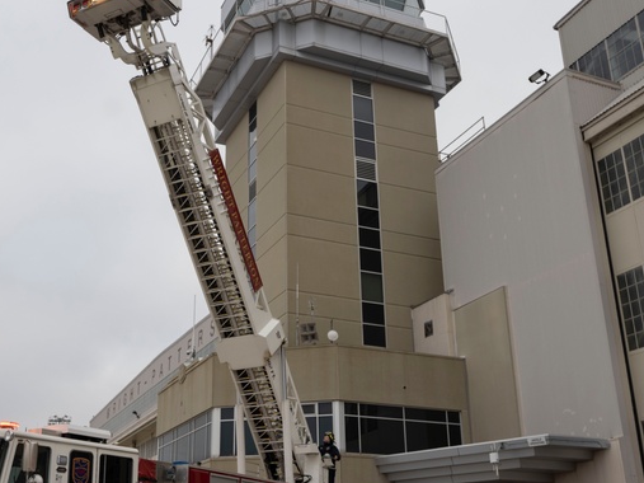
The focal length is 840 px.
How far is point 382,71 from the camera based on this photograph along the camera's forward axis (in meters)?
39.6

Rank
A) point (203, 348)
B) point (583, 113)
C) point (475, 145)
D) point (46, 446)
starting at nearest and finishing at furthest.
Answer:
point (46, 446) < point (583, 113) < point (475, 145) < point (203, 348)

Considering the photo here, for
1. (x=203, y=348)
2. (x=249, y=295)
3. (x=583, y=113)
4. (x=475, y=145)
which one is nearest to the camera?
(x=249, y=295)

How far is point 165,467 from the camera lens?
1425 cm

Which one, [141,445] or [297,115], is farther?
[141,445]

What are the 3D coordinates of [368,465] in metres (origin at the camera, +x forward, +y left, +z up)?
(29.43, -1.61, -7.80)

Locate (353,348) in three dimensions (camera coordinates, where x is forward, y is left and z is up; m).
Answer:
(30.69, -1.12, -3.89)

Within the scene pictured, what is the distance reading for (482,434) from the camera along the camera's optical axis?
31.1m

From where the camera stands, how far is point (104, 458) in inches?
500

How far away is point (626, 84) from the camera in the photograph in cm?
3015

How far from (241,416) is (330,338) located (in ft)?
28.2

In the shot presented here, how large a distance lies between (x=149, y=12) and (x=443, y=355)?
19.5 metres

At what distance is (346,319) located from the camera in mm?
34276

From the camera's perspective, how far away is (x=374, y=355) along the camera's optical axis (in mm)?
31119

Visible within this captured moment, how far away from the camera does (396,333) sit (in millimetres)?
35359

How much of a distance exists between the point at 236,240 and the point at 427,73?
23497mm

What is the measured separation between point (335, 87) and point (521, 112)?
11040 mm

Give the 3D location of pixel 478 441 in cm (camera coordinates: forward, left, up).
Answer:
(3162, -574, -741)

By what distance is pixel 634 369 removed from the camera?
24.7m

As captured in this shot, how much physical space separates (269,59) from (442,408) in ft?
55.9

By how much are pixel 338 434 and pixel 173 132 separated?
1452 centimetres

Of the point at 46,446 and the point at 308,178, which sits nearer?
the point at 46,446

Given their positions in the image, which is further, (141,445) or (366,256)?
(141,445)
